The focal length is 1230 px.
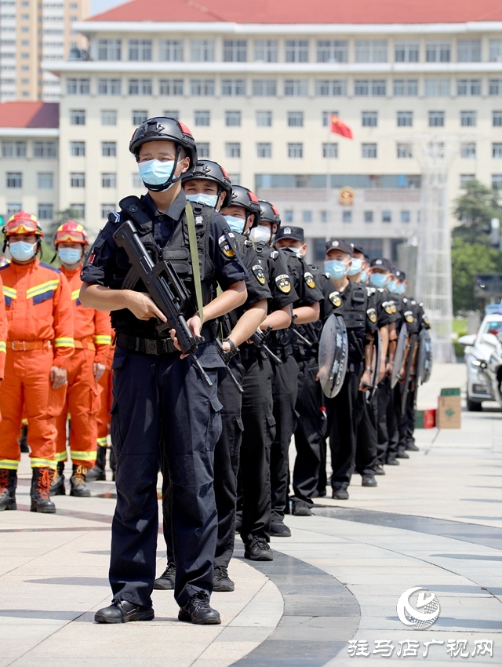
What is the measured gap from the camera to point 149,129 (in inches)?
204

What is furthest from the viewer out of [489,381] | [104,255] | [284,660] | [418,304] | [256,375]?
[489,381]

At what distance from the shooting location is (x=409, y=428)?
15.0 metres

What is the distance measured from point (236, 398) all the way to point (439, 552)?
182cm

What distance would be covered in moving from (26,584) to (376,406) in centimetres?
666

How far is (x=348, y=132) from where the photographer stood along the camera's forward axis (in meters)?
77.9

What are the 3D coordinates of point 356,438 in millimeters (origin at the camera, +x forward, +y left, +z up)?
(10609, -909, -902)

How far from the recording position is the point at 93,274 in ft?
16.9

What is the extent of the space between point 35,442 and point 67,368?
0.61 meters

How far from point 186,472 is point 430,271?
53942mm

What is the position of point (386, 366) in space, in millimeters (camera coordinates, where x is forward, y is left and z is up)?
(12695, -1395, -344)

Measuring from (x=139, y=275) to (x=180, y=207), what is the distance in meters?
0.38

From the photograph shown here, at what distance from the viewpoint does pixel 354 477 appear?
12.2 m

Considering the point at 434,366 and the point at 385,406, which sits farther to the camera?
the point at 434,366

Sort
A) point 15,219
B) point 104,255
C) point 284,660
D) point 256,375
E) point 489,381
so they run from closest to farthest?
point 284,660 < point 104,255 < point 256,375 < point 15,219 < point 489,381

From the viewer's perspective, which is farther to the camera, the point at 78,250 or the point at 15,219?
the point at 78,250

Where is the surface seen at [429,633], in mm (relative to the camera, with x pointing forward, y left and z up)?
(4824, -699, -1176)

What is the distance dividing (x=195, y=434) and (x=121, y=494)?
399mm

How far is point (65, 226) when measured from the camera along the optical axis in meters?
10.5

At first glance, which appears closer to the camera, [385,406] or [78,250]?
[78,250]

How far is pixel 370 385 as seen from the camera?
10656 millimetres

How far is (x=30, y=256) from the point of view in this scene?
28.5 ft

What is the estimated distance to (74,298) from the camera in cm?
1041
